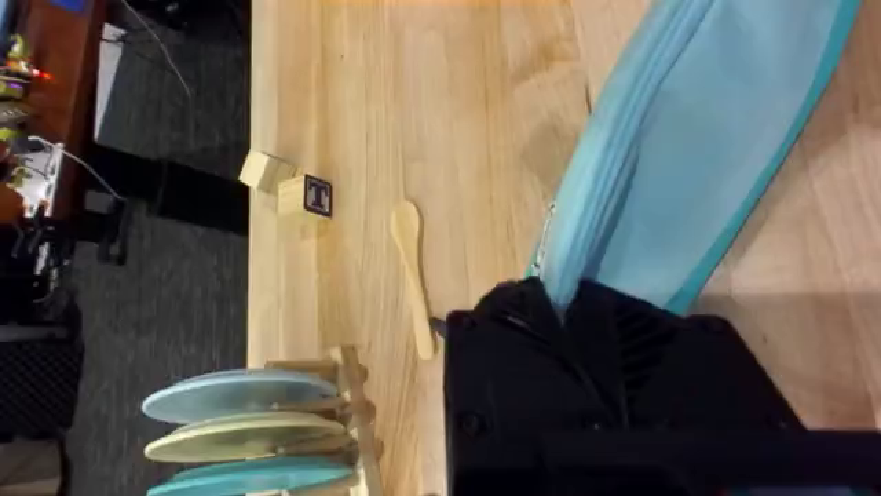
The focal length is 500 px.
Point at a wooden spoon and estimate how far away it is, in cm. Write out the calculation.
Position in the image: (410, 276)
Opposite edges: (403, 201), (420, 357)
Size in pixels = √((420 − 403)² + (357 − 201)²) = 157 px
Physical size ≈ 10.9 cm
Distance = focal length × physical size ÷ size in pixels = 500 × 10.9 ÷ 157 = 34.7 cm
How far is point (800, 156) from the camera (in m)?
0.232
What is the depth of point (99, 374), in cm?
236.5
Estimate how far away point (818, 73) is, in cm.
21.5
